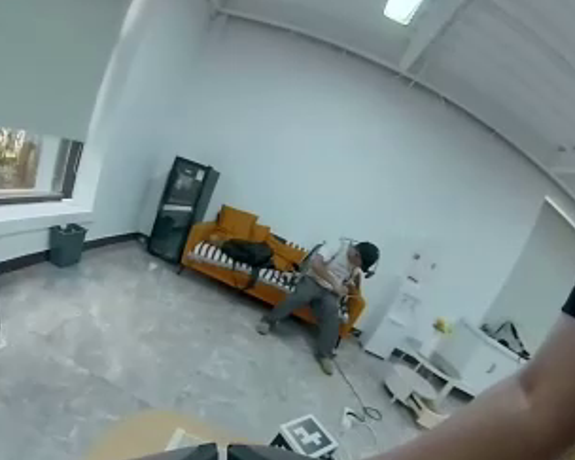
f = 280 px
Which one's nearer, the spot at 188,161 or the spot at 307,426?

I'd say the spot at 307,426.

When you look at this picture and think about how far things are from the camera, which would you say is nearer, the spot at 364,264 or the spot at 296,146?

Pretty sure it's the spot at 364,264.

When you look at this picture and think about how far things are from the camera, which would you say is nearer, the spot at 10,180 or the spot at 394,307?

It's the spot at 10,180.

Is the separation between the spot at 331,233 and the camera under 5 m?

Yep.

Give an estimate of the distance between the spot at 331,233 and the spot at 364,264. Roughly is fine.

About 0.9 m apart.

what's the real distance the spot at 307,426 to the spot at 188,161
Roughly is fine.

About 2.9 m apart.

